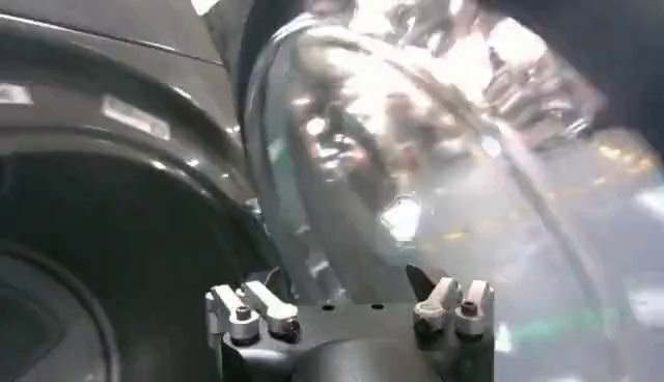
Input: Tell me the distance between the camera and the spot at (282, 331). [cm]
Output: It's roughly 13.4 centimeters from the lens.
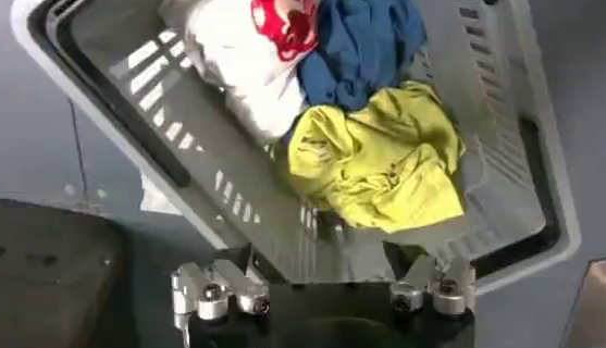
Input: Tell me the distance between the camera and the spot at (46, 0). [cm]
Output: It's roughly 19.7 centimeters from the lens.
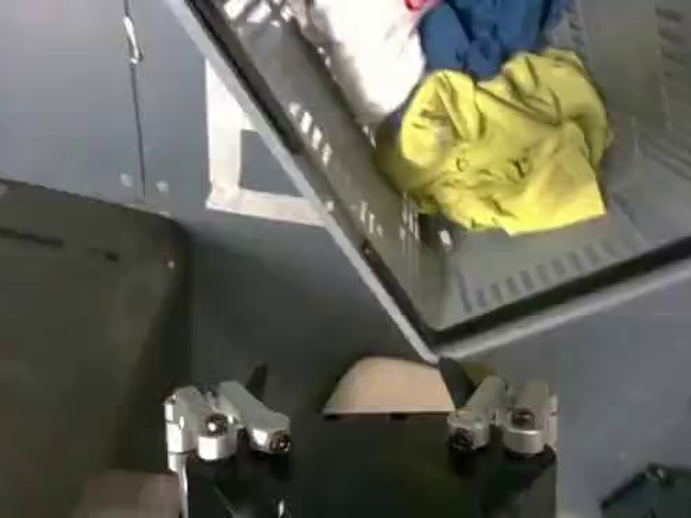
Input: Tell me the distance between the camera and the spot at (631, 83). [cm]
Output: It's roughly 36.6 centimeters from the lens.
